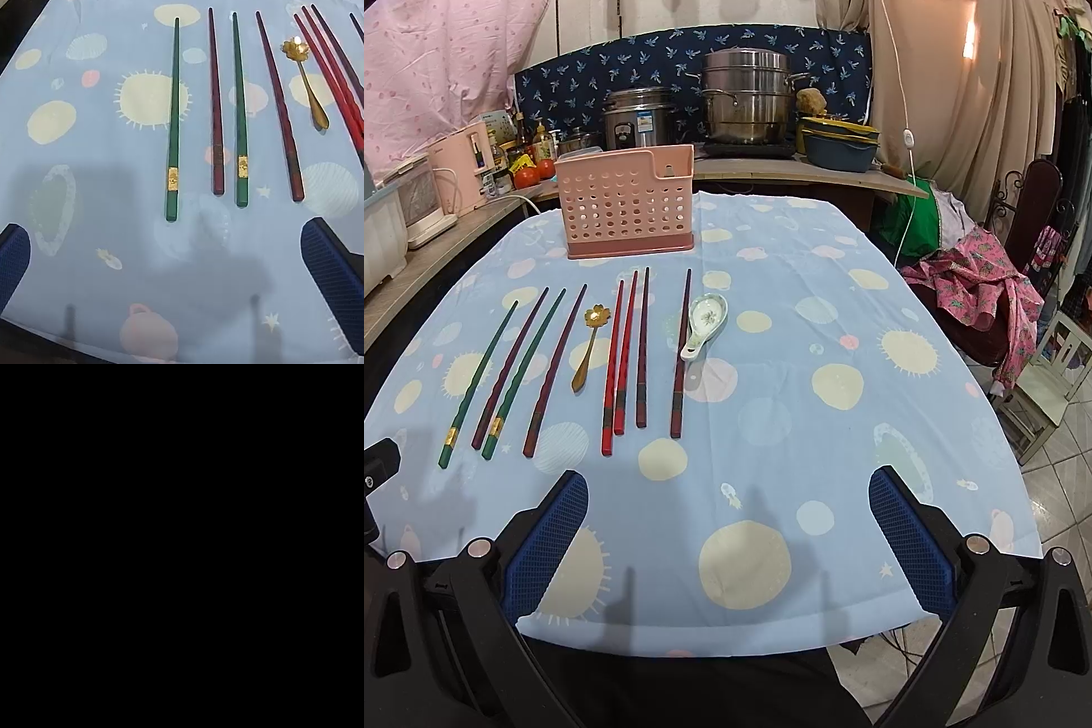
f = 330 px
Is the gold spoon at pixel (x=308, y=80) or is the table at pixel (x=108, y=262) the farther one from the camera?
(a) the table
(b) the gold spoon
b
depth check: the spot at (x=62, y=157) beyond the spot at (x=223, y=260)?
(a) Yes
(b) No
a
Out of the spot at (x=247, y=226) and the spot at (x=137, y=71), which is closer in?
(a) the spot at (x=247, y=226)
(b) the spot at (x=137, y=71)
a
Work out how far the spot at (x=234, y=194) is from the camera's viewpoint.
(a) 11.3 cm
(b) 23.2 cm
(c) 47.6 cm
b
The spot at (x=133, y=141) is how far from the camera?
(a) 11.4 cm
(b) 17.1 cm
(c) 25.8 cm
c
